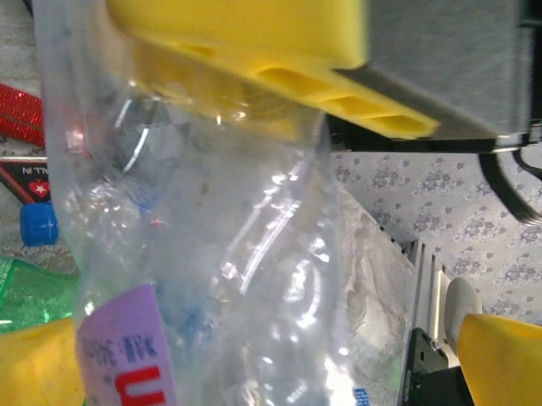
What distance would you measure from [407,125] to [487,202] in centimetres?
63.1

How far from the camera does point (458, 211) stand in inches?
24.99

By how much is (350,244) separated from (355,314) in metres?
0.114

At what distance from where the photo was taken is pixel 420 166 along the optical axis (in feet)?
2.043

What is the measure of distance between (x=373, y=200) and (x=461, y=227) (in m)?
0.159

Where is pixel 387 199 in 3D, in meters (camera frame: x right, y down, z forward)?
(0.218, -0.006, 0.679)

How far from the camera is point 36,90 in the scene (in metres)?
0.343

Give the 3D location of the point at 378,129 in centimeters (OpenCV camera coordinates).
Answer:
(2.3, -1.6, 7.7)

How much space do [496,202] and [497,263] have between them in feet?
0.412

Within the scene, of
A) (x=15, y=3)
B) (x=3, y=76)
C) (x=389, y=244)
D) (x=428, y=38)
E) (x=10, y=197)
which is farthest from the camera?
(x=389, y=244)

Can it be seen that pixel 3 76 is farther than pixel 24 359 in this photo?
Yes

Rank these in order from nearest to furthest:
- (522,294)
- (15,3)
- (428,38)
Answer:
(428,38)
(15,3)
(522,294)

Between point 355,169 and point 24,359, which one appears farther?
point 355,169

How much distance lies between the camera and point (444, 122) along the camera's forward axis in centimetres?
6.2

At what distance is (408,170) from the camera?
0.634 m

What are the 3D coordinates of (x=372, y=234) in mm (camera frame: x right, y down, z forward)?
(166, 52, 595)

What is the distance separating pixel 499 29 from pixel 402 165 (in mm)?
610

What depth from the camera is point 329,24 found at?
4.5 centimetres

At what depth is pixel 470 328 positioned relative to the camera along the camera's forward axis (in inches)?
3.44

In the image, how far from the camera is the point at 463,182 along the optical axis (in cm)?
60.5

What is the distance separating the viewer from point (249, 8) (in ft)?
0.154

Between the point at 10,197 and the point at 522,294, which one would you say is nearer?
the point at 10,197

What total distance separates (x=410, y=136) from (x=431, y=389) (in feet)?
1.461
